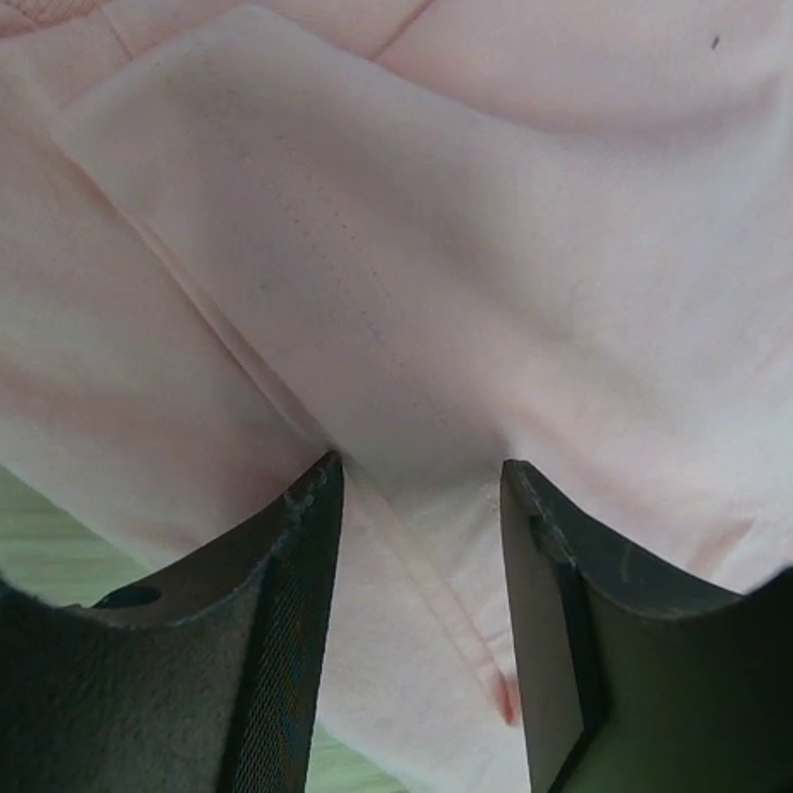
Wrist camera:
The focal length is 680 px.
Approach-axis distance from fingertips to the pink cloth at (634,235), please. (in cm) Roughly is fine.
5 centimetres from the fingertips.
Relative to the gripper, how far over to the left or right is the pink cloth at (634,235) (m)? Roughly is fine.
Close to 0.05 metres right.
